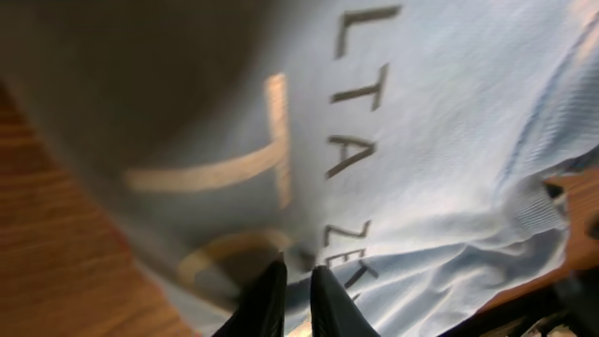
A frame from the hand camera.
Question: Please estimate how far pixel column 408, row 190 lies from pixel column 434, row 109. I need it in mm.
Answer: About 33 millimeters, straight-line.

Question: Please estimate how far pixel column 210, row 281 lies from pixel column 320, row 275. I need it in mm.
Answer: About 41 millimeters, straight-line.

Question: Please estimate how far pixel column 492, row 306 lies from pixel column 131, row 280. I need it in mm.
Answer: About 381 millimeters, straight-line.

